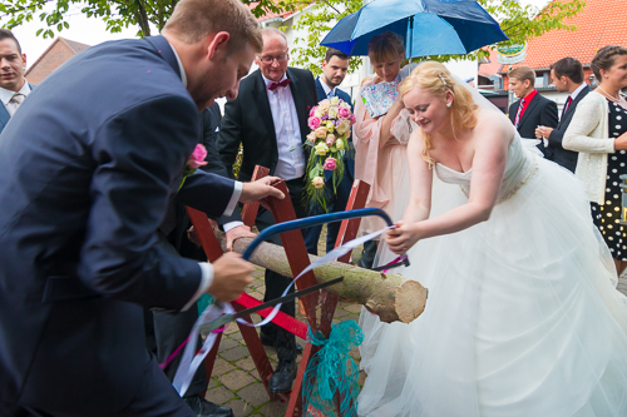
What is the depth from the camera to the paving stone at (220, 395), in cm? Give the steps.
Opposite edges: (205, 396), (234, 396)
Real span across the view ≈ 19.9 cm
Span in pixels = 234 - 205 = 29 px
Focal length ≈ 470 px
Depth = focal length · real span / span in pixels = 470 · 19.9 / 29 = 322.5 cm
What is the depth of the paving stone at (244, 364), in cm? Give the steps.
Opposite edges: (234, 364), (251, 357)
Real span across the view ≈ 13.7 cm
Span in pixels = √((251 - 234)² + (364 - 357)²) = 18 px
Depth = focal length · real span / span in pixels = 470 · 13.7 / 18 = 357.7 cm
